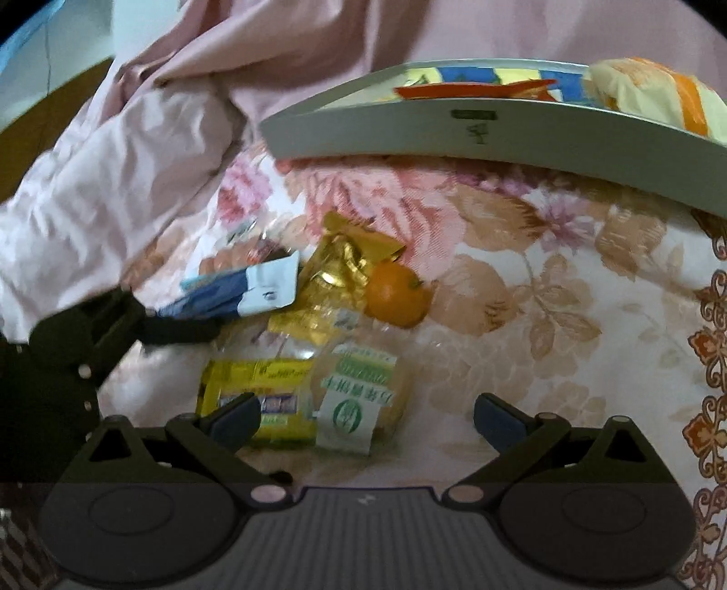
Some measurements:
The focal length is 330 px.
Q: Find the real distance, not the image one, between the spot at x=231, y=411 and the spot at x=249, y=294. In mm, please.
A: 112
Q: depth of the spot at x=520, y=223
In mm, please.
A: 176
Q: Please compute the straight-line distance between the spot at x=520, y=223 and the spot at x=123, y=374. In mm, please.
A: 316
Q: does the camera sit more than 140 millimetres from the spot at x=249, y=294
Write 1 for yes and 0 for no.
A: 1
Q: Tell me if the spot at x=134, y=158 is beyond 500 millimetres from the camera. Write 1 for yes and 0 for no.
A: 0
